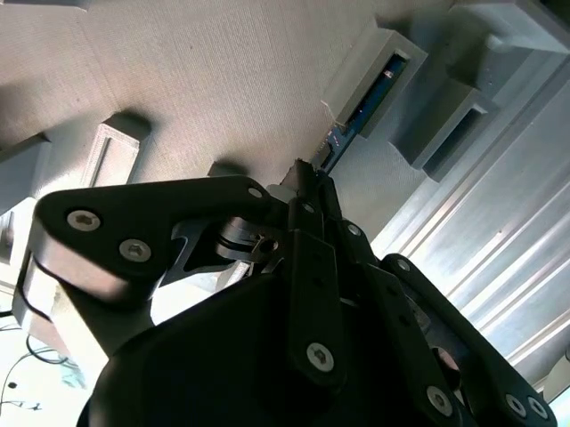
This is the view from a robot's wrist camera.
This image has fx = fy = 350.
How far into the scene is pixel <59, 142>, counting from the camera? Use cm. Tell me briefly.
Pixel <59, 142> sits about 15.8 centimetres away.

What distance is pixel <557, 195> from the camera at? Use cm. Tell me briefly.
That's 17.6 centimetres.

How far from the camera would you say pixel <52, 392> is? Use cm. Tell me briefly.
About 142.6 centimetres from the camera.

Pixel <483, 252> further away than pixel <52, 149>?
yes

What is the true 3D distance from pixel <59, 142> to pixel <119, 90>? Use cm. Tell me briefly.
About 4.0 centimetres.

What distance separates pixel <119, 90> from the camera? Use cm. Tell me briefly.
That's 14.5 centimetres.

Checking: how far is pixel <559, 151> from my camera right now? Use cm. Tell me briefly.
Close to 16.4 centimetres.

